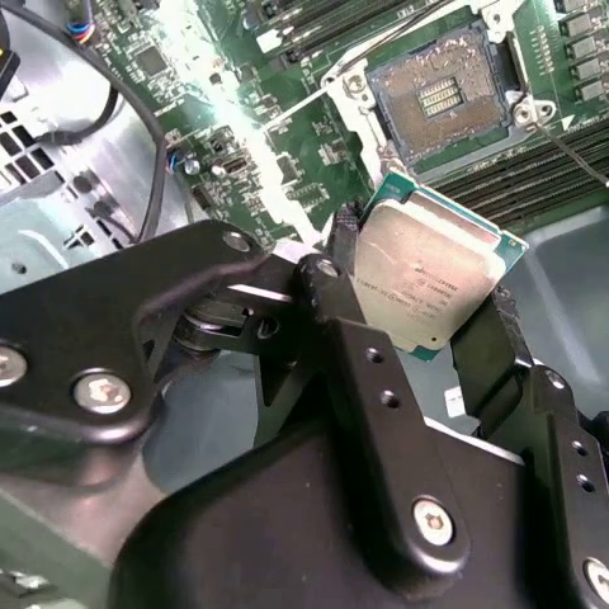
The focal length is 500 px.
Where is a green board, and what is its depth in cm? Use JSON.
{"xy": [293, 141], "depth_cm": 26.2}
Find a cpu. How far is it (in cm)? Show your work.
Position in the image: (429, 273)
Edge pixels: (357, 235), (479, 303)
Apparent size = √((479 − 357)² + (303 − 235)²) = 140 px
Physical size ≈ 4.2 cm
Distance = focal length × physical size ÷ apparent size = 500 × 4.2 ÷ 140 = 15.0 cm
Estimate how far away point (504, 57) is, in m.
0.238
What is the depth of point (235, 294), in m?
0.103
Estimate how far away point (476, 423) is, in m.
0.211
